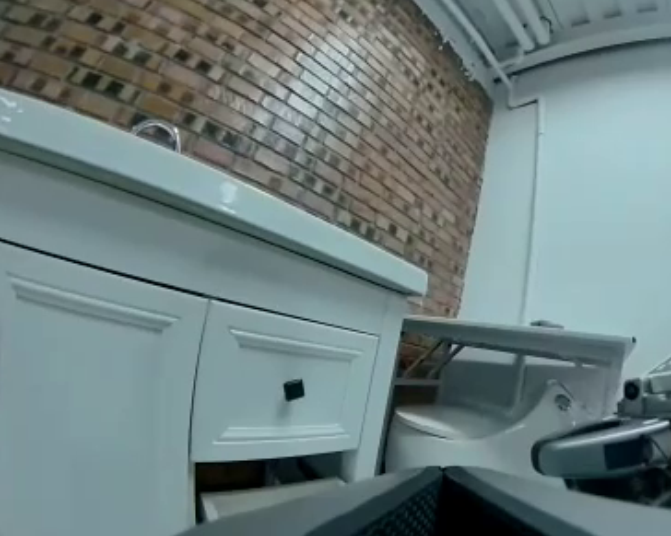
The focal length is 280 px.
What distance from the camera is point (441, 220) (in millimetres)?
1336

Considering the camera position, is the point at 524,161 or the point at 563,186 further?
the point at 524,161

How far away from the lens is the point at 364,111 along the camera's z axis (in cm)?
113.8

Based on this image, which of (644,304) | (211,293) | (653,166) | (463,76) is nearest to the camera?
(211,293)

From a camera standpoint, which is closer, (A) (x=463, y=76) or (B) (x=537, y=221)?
(B) (x=537, y=221)

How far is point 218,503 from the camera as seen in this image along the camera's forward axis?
35.9 cm

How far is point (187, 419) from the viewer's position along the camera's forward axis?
0.35 metres

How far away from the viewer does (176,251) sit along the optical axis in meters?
0.37

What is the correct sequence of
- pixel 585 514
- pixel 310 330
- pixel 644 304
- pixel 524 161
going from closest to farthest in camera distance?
pixel 585 514 < pixel 310 330 < pixel 644 304 < pixel 524 161

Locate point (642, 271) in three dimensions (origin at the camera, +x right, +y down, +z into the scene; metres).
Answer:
(1.199, -0.053, 0.687)

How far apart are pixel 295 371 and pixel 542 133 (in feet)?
6.02

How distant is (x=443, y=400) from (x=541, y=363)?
19.84 inches

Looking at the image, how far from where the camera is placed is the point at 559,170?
1161mm

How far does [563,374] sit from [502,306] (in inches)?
17.87

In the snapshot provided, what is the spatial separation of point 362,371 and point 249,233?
29.8cm

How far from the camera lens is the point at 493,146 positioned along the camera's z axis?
1.59 metres

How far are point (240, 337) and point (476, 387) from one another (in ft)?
3.59

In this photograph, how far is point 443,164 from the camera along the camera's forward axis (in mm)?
1376

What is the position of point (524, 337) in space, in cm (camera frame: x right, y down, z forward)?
(43.6, 15.6, 53.3)

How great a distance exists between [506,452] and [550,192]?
1305 millimetres

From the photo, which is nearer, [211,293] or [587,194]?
[211,293]

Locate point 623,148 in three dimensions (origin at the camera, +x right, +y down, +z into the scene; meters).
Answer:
(1.360, -0.715, 0.903)

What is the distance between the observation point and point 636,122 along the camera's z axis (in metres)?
0.88
